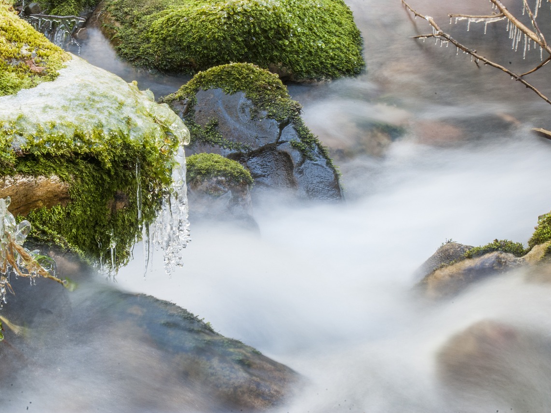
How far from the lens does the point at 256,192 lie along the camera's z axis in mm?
6192

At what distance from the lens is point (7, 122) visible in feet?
10.5

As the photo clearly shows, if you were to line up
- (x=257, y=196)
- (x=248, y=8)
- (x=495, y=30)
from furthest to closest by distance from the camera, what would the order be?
(x=495, y=30)
(x=248, y=8)
(x=257, y=196)

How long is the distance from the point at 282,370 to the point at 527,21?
8.73 m

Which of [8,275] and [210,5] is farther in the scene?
[210,5]

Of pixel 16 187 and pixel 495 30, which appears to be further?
pixel 495 30

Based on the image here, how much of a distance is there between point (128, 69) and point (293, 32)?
8.90 feet

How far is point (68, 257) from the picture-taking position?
3.70 m

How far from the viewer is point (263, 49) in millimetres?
8013

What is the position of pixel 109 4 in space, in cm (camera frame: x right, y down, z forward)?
(-293, -356, 894)

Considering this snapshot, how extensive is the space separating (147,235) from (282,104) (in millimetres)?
3250

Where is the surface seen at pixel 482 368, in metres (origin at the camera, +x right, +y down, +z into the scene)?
(1.42, 1.12, 3.55)

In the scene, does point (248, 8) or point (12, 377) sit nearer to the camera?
point (12, 377)

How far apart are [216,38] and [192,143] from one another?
2.39m

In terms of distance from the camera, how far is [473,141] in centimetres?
763

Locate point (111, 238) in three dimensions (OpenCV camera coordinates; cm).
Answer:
(-128, 25, 395)

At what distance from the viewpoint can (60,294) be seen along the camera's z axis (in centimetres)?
354

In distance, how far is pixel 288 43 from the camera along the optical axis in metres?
8.16

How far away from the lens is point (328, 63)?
8595 millimetres

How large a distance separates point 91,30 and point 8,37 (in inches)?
211

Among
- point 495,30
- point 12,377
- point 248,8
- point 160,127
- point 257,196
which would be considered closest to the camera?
point 12,377

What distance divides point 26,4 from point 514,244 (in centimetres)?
900

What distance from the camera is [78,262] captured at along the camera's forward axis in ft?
12.3
